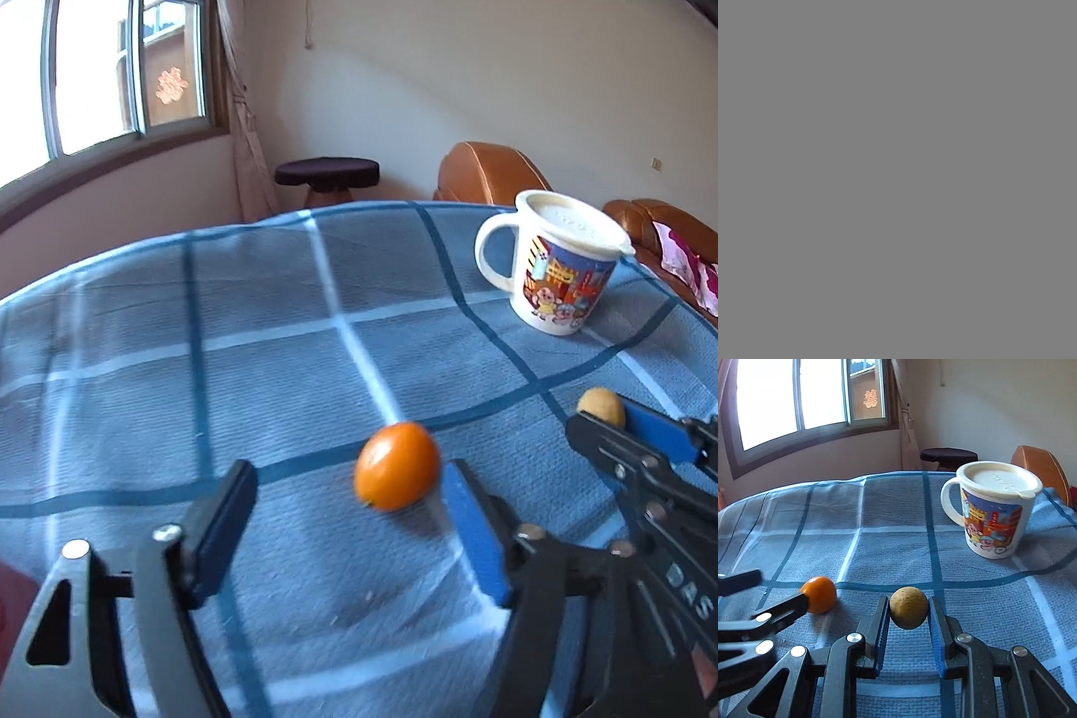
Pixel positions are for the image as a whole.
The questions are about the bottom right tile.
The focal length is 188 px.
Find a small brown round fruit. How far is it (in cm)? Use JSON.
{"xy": [908, 607], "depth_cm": 10.6}
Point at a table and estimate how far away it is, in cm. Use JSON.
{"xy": [873, 513], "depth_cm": 27.6}
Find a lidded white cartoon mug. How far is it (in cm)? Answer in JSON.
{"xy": [995, 509], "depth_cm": 16.3}
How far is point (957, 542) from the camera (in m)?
0.242
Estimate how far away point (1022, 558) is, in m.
0.200
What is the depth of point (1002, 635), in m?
0.136
